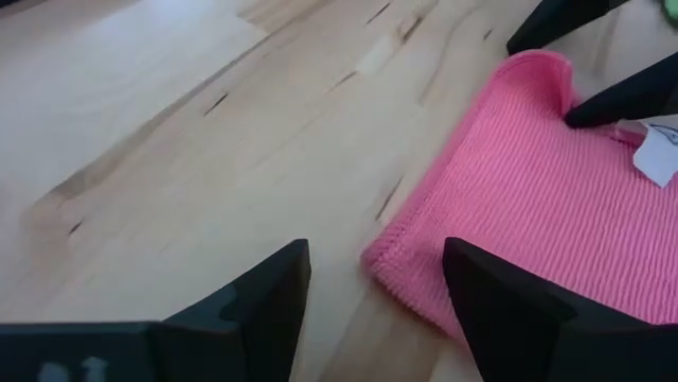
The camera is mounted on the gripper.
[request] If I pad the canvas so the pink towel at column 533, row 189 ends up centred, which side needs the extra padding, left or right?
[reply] right
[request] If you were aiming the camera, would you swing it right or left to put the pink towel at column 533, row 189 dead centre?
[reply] right
